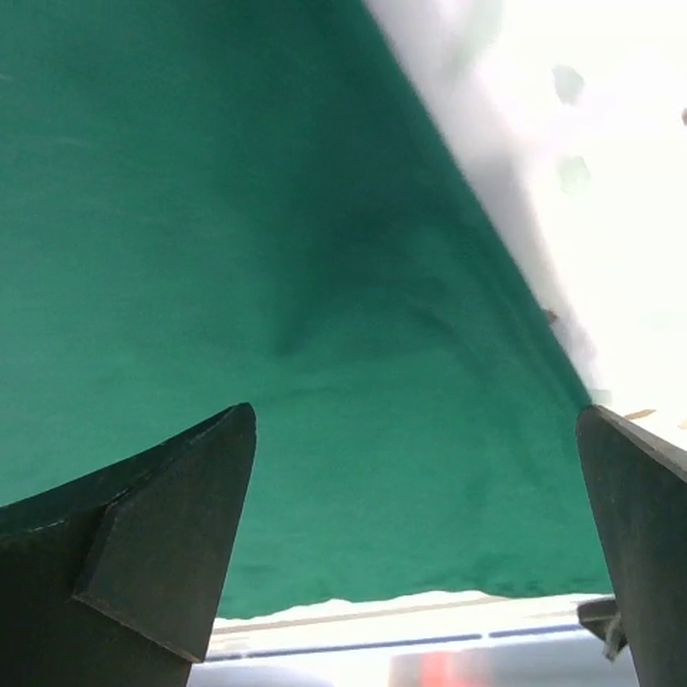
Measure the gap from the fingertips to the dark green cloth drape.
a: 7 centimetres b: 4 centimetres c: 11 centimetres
a
